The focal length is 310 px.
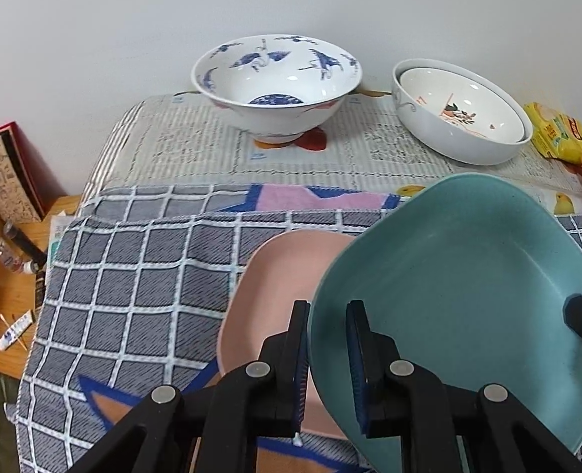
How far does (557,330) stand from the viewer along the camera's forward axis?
0.366 feet

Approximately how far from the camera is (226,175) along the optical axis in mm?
303

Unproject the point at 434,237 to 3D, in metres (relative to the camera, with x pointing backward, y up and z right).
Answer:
(-0.138, -0.001, 0.069)

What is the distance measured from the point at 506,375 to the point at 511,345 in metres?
0.02

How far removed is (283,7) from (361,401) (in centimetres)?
41.9

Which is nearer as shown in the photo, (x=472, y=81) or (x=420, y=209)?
(x=420, y=209)

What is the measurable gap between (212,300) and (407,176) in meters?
0.24

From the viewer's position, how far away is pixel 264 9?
31.8 centimetres

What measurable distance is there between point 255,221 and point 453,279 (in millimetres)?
170

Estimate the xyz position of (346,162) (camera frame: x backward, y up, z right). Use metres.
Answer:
(-0.320, 0.080, 0.059)

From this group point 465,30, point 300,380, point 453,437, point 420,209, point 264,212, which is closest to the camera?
point 453,437

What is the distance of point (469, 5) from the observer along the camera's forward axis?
0.29m

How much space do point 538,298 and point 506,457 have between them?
0.12 m

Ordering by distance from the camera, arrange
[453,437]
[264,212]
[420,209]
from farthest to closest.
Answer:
[264,212], [420,209], [453,437]

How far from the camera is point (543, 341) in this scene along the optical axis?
113mm

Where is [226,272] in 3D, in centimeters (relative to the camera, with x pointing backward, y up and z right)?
(-23.8, -2.9, -5.1)

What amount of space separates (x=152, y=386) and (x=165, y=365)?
19 millimetres

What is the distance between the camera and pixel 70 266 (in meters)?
0.24

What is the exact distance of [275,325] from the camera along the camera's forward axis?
0.688 feet

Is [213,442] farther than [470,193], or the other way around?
[470,193]

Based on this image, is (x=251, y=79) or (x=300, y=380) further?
(x=251, y=79)

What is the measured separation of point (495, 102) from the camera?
0.34m

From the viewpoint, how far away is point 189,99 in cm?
38.7
